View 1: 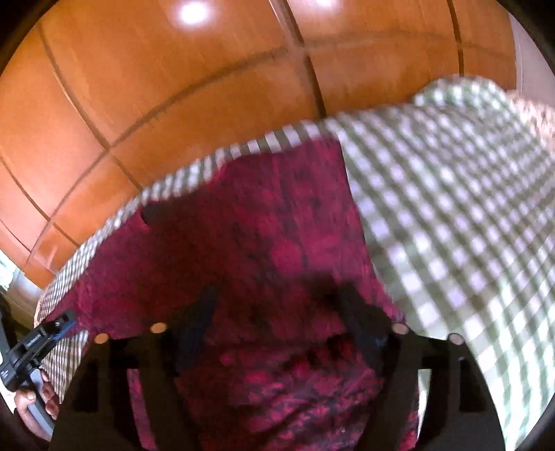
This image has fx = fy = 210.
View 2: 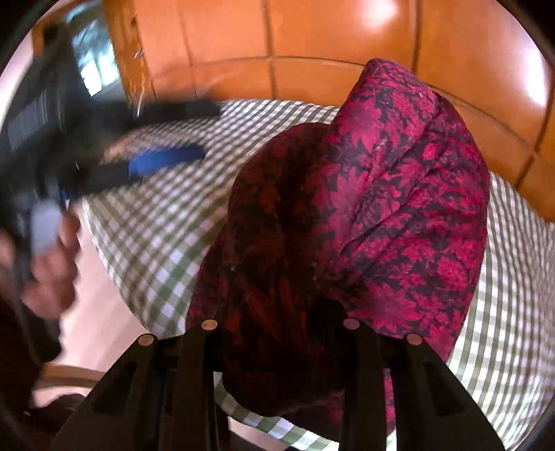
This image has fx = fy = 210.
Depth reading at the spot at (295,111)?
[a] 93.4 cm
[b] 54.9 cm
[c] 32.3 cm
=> [b] 54.9 cm
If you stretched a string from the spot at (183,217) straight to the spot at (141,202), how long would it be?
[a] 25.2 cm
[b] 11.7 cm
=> [b] 11.7 cm
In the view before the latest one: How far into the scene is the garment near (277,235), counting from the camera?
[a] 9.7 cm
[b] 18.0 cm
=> [b] 18.0 cm
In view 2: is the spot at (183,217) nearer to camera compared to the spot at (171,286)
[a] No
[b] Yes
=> [a] No
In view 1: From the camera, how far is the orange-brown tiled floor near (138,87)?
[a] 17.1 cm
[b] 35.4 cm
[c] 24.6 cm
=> [c] 24.6 cm
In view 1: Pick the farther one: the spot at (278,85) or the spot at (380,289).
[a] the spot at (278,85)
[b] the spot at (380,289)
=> [a] the spot at (278,85)
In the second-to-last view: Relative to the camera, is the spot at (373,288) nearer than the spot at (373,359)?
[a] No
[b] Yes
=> [a] No
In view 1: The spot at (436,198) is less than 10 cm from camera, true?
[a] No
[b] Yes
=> [a] No
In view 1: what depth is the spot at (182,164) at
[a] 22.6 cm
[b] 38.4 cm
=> [b] 38.4 cm
